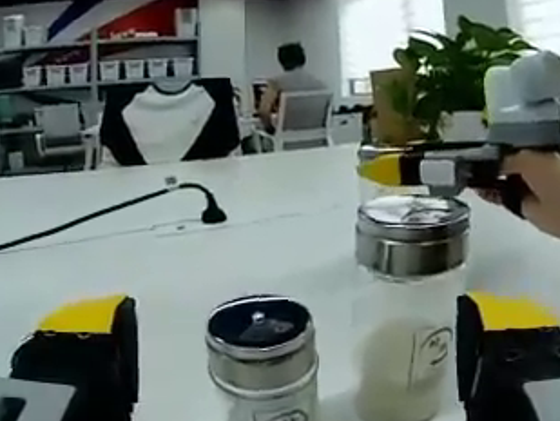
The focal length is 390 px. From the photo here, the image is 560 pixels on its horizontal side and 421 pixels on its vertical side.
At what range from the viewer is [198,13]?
4.62m

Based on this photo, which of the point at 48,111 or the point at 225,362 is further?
the point at 48,111

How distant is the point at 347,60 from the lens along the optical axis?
13.320 feet

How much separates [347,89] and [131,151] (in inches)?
136.85

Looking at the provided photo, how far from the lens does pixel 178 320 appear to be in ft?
1.00

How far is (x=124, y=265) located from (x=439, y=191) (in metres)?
0.34

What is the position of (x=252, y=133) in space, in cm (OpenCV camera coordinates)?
(-21.5, -59.9, 292.9)

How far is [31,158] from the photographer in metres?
4.22

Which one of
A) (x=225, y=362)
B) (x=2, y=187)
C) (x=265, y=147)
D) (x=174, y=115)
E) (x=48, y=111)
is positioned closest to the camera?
(x=225, y=362)

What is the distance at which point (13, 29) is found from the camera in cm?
370.3

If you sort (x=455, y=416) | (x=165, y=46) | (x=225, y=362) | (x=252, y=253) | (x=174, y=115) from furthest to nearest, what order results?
1. (x=165, y=46)
2. (x=174, y=115)
3. (x=252, y=253)
4. (x=455, y=416)
5. (x=225, y=362)

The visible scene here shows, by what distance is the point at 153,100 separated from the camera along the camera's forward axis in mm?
1187

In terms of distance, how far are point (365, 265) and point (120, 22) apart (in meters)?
5.54

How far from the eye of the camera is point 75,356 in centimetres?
7.7

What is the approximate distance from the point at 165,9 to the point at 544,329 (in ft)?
18.49

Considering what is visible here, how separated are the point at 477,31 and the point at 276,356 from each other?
0.91 meters

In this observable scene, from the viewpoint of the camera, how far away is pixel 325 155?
1139 mm

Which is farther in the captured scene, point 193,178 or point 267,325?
point 193,178

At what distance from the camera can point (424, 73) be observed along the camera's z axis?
0.89 metres

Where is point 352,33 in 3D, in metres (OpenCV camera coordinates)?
(0.808, -1.947, 3.845)

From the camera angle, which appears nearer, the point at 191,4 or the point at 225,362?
the point at 225,362

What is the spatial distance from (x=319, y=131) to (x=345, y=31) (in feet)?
6.38

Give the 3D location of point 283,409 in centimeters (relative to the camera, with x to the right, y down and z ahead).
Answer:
(0.0, 8.3, 14.2)
